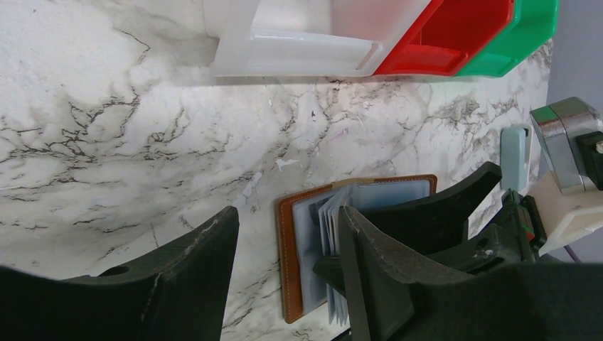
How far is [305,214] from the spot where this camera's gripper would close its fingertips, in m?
0.084

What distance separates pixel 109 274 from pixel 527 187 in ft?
2.259

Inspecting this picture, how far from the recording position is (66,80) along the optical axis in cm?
14.2

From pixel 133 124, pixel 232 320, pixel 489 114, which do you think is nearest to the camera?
pixel 133 124

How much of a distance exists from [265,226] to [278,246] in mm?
21

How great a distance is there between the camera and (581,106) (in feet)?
0.496

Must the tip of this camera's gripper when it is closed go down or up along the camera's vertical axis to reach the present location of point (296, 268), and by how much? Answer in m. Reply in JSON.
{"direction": "down", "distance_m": 0.055}

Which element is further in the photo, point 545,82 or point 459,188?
point 545,82

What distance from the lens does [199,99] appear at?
0.181m

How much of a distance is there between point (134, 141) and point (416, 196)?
22.3 centimetres

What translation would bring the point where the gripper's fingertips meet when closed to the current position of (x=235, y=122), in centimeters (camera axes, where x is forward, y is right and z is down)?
(4.9, -3.7, -5.2)

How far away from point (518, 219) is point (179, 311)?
0.174 meters

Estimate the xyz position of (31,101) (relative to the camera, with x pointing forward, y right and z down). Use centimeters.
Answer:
(13.6, -12.2, -3.2)

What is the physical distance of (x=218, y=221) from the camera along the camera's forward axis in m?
0.119

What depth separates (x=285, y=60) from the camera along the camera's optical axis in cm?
17.3

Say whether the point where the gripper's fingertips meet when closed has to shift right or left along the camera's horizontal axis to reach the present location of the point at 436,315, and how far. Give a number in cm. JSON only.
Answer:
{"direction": "right", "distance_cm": 2.9}

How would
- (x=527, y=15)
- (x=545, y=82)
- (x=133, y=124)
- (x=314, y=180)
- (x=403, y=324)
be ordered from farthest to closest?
1. (x=545, y=82)
2. (x=527, y=15)
3. (x=314, y=180)
4. (x=133, y=124)
5. (x=403, y=324)

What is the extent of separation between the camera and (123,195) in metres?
0.164

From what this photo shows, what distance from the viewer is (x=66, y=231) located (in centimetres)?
15.0

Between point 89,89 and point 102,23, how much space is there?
33 mm

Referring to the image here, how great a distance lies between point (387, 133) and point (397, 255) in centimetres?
22.6

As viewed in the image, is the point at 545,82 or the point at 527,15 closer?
the point at 527,15

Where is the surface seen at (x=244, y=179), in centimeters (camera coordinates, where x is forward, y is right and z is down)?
(20.7, -4.0, 0.3)

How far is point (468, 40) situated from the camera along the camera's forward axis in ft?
0.886

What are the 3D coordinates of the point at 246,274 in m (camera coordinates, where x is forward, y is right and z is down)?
(0.219, -0.041, 0.072)

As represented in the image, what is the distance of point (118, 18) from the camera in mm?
151

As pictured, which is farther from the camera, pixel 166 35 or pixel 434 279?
pixel 166 35
